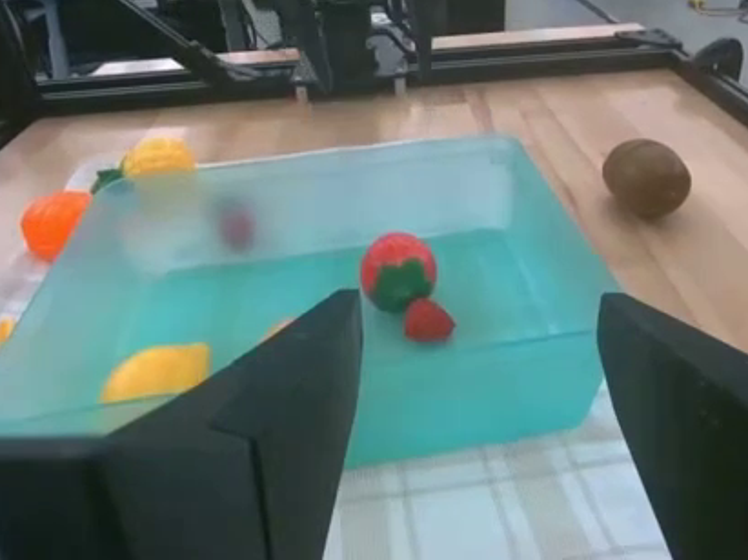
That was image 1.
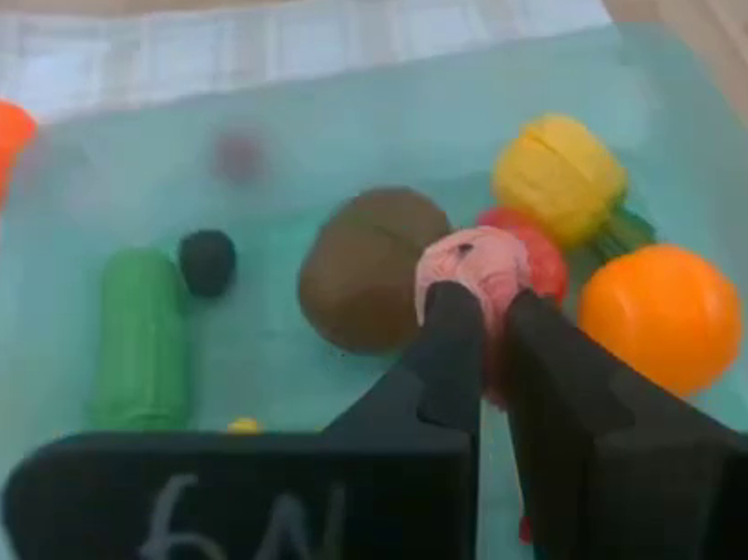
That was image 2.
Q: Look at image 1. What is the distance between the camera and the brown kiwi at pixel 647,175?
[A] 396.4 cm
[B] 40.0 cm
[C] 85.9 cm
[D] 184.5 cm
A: B
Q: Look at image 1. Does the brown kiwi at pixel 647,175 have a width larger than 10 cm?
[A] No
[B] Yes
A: A
